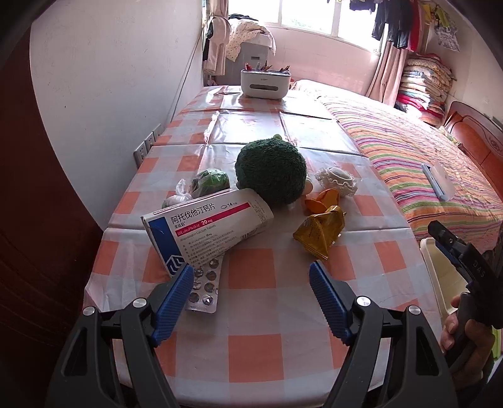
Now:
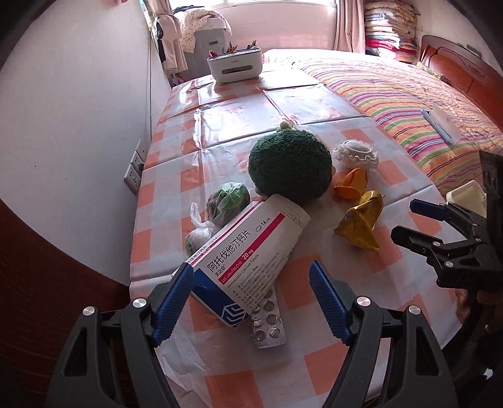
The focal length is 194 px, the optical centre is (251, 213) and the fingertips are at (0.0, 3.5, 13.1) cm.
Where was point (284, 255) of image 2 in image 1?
[237, 235]
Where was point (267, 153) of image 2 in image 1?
[252, 152]
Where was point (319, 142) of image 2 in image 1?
[298, 154]
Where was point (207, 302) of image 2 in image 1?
[160, 245]
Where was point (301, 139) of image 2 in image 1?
[282, 147]
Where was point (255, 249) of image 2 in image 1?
[215, 220]
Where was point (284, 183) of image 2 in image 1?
[261, 182]
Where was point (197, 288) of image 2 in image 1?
[156, 231]
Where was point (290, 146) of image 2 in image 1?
[270, 150]
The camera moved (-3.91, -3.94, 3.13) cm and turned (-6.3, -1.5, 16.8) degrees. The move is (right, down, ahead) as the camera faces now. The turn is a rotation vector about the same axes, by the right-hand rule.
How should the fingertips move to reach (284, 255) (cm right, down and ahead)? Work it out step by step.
In image 1: (237, 235)
Lens distortion: small
Without the rotation = (237, 235) rotated by (6.3, 1.5, -16.8) degrees = (246, 216)
Disparity in y = 216 - 255 = -39 px
Pixels from centre = 216 - 213 = 3 px
Depth = (focal length * move down - pixels from centre * move ahead) / disparity = (194 * (-3.94) - 3 * 3.13) / (-39) = (-764.36 - 9.39) / (-39) = -773.75 / (-39) = 19.8 cm
Right of the camera: about 3.5 cm
Down from the camera: about 4.5 cm
Offset = (right, down, depth) - fingertips = (3.5, 4.5, 19.8) - (0.0, 3.5, 13.1) = (3.5, 1.0, 6.7) cm
Is that point where the fingertips would close? no
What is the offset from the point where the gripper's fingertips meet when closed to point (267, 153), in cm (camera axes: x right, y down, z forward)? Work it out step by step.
In image 1: (252, 152)
Lens distortion: too large to triangulate
Depth by eye: about 21.2 cm
Right of the camera: about 1.8 cm
Down from the camera: about -6.8 cm
Offset = (right, down, depth) - fingertips = (1.8, -6.8, 21.2) - (0.0, 3.5, 13.1) = (1.8, -10.3, 8.1) cm
Is that point where the fingertips would close? no
